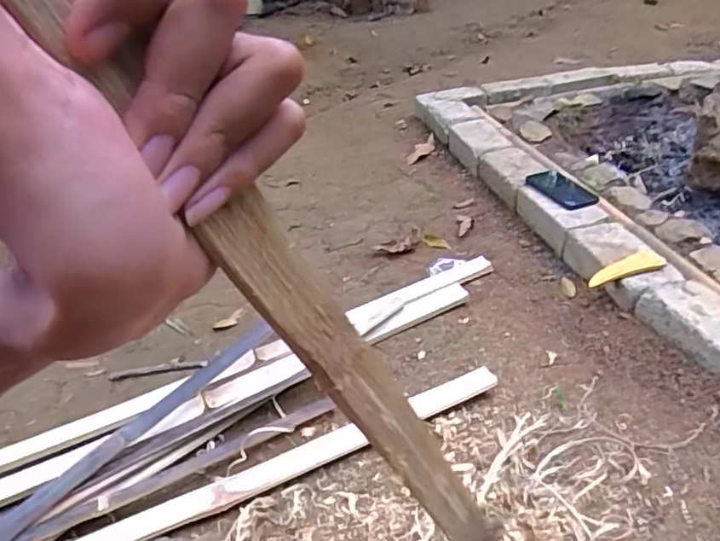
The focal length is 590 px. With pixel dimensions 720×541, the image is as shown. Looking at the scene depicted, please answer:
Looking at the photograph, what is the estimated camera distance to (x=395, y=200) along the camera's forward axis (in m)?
1.460

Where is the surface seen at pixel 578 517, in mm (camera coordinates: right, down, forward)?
(240, 271, 643)

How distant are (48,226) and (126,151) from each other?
0.074 ft

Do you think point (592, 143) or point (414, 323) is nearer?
point (414, 323)

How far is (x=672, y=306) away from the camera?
874 millimetres

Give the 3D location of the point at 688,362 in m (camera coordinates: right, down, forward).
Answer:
(0.466, 0.130, 0.829)

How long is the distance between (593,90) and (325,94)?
1117 millimetres

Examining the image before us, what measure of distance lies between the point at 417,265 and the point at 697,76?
1338 millimetres

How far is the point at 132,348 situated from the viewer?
1.043 m

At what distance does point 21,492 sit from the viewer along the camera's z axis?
776mm

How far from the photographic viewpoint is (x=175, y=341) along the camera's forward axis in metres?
1.056

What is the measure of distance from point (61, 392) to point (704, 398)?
96.9cm

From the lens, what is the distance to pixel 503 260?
3.875 ft

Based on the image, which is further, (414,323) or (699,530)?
(414,323)

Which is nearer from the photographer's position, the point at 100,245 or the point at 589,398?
the point at 100,245

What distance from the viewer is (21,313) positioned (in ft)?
0.493

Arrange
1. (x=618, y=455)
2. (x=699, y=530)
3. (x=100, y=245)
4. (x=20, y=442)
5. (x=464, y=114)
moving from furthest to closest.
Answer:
(x=464, y=114)
(x=20, y=442)
(x=618, y=455)
(x=699, y=530)
(x=100, y=245)

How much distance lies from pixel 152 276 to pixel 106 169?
2.6 centimetres

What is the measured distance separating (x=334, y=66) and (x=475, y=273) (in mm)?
1869

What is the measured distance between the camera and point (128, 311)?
0.455 feet

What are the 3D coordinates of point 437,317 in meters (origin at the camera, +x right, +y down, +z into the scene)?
(0.136, 0.083, 1.026)

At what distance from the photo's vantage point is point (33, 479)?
79.0 centimetres

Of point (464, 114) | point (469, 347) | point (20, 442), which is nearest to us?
point (20, 442)
